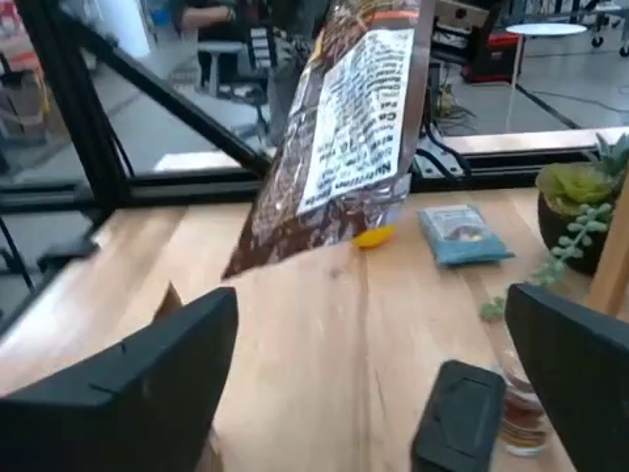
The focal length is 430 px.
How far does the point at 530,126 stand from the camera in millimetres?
2574

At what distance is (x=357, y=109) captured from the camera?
12.3 cm

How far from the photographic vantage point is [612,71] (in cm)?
345.7

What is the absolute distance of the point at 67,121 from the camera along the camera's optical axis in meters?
0.501

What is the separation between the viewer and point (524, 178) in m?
0.507

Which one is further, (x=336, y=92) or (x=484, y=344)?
(x=484, y=344)

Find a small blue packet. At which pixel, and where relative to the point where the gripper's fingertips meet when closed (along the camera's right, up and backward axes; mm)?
(460, 230), offset (130, 24, -305)

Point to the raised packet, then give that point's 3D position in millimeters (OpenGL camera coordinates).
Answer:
[342,131], at (8, 31, -124)

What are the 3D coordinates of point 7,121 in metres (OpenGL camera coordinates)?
(-2.232, 0.836, -3.161)

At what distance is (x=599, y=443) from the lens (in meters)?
0.073

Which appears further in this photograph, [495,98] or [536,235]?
[495,98]

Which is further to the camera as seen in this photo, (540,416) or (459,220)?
(459,220)

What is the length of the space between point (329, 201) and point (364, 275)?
0.294 metres

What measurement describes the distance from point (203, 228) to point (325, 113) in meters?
0.388

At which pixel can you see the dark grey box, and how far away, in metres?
[460, 413], 0.182 metres

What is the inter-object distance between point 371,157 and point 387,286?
28.8 centimetres

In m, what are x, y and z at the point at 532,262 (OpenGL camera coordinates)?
(0.206, -0.025, -0.390)

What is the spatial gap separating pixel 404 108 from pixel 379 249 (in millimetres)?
328

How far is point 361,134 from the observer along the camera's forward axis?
0.115m

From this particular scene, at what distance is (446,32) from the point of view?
0.249 metres
